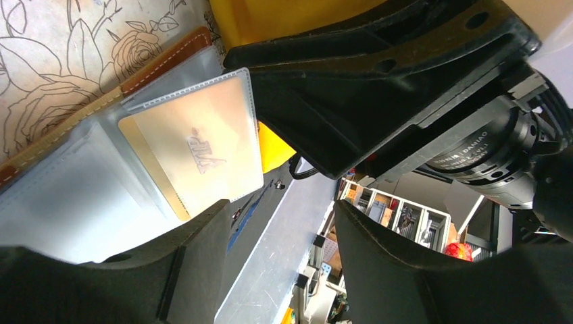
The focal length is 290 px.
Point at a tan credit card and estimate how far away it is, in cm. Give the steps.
Location: (188, 135)
Endpoints: (148, 171), (254, 129)
Span in pixels = √((254 − 148)² + (171 − 129)²) = 114 px
True span ≈ 5.6 cm
Depth = focal length × true span ÷ span in pixels = 290 × 5.6 ÷ 114 = 14.2 cm
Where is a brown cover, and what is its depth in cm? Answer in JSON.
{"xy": [196, 40], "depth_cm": 14.9}
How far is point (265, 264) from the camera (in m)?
0.393
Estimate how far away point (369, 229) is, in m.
0.099
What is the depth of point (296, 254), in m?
0.574
